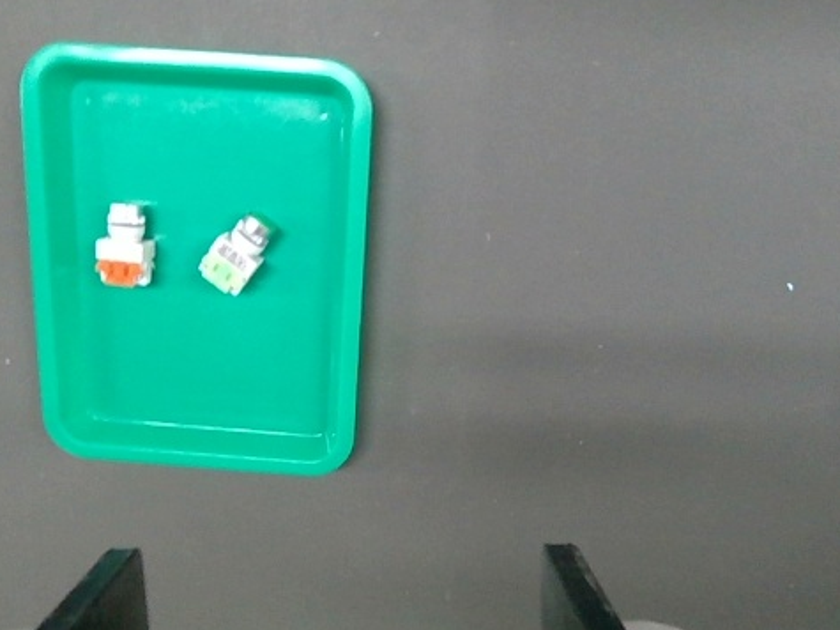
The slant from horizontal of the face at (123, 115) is 1°.
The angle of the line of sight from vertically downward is 13°.
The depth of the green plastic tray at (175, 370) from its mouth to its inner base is 0.027 m.
